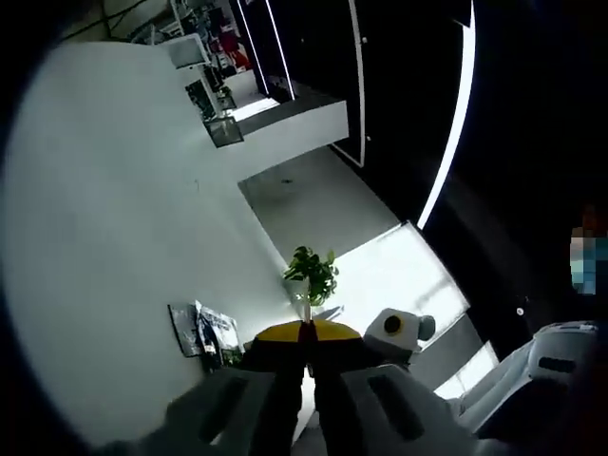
nearer of the surface at x=330, y=156 and the surface at x=238, y=151: surface at x=238, y=151
nearer of the surface at x=291, y=136 and the surface at x=218, y=231: surface at x=218, y=231
nearer of the surface at x=202, y=329 and the surface at x=165, y=98: surface at x=202, y=329
true distance the surface at x=218, y=231 to the surface at x=238, y=151 (mm): 2614
